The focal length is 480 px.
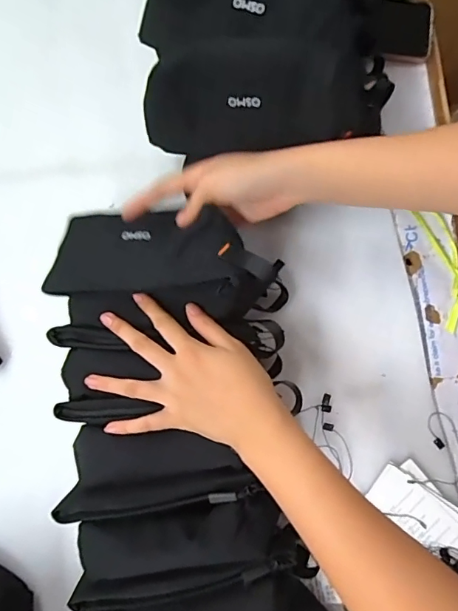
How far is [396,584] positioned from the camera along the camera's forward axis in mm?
278

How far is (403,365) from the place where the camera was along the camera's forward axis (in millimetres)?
494

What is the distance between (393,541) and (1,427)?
1.323ft

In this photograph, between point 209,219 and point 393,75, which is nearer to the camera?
point 209,219

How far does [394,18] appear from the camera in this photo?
0.556 metres

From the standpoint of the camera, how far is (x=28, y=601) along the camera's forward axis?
46.5 cm

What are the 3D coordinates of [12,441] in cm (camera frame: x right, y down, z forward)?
(-22.9, 14.3, 50.4)

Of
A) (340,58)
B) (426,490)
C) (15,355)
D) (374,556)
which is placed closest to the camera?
(374,556)

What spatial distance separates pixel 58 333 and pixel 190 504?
196 millimetres

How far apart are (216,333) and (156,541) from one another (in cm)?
17.7

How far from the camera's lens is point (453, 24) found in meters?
0.948

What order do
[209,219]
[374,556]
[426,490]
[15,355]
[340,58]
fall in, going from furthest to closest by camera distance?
[15,355]
[426,490]
[209,219]
[340,58]
[374,556]

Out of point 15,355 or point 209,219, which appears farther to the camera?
point 15,355

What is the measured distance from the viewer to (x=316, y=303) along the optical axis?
520 millimetres

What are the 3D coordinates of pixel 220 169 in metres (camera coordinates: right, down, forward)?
(-0.007, -0.114, 0.403)

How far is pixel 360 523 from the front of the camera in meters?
0.304

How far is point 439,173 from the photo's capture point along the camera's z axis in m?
0.348

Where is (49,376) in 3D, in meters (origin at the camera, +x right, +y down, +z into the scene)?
(-0.195, 0.077, 0.520)

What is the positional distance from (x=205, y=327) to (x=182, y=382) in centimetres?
5.3

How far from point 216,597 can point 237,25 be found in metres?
0.480

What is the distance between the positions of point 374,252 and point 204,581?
14.27 inches

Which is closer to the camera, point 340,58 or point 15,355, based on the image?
point 340,58

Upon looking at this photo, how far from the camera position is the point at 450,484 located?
1.549 feet
